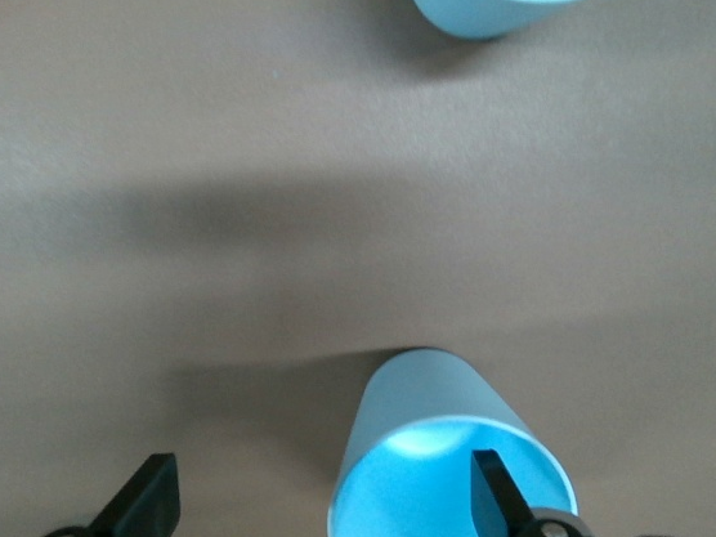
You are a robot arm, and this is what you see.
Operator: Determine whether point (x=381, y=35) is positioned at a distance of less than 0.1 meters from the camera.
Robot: No.
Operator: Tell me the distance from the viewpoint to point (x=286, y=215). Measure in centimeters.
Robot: 21.2 centimeters.
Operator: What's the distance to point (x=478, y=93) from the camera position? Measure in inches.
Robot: 7.9 inches.
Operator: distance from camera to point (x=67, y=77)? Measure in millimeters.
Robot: 202 millimeters.
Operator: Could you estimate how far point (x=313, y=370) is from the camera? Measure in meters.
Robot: 0.227 meters.
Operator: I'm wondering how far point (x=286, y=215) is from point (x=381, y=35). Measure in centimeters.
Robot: 8.1 centimeters.
